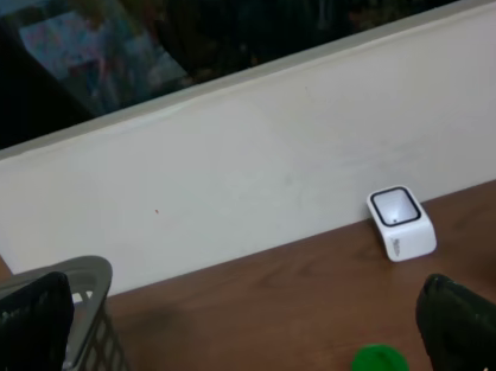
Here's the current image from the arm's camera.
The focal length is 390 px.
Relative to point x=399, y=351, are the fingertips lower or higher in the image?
Higher

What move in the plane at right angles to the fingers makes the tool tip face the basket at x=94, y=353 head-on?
Left by 0.150 meters; down by 0.279 meters

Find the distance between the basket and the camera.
0.390 meters

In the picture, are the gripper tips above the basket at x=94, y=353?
Yes

